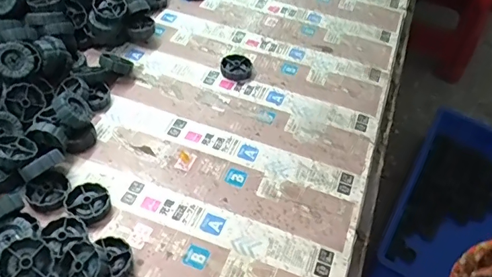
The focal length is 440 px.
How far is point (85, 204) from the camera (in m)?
0.401
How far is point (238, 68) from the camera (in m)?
0.539
